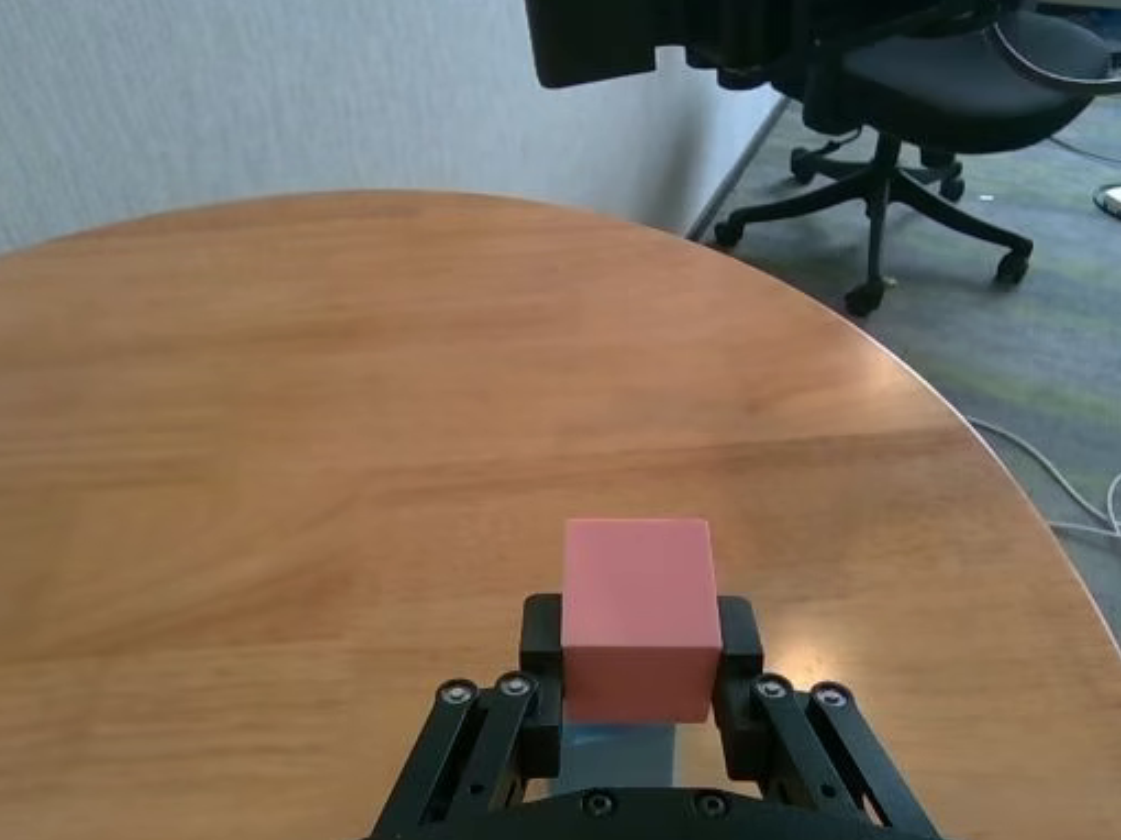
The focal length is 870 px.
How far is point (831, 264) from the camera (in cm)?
180.4
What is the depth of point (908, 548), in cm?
29.3
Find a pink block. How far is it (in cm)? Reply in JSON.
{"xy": [640, 634], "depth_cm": 15.3}
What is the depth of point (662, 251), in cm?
44.3
